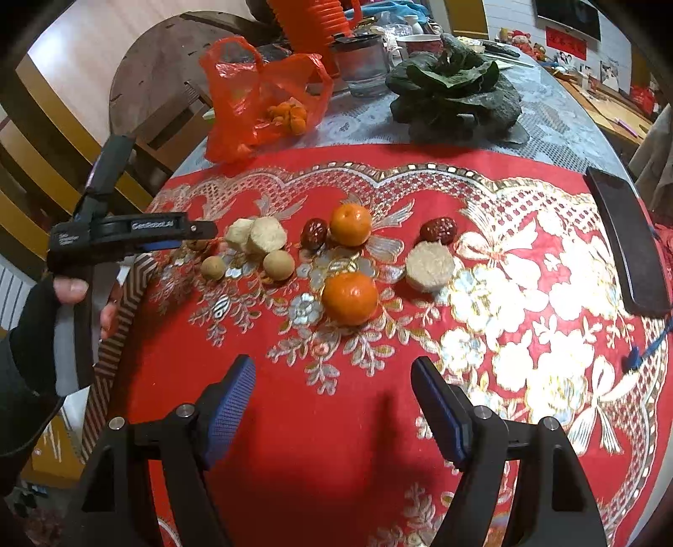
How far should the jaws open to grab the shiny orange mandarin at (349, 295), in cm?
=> It measures about 3.4 cm.
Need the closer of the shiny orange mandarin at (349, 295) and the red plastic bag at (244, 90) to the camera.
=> Should be the shiny orange mandarin.
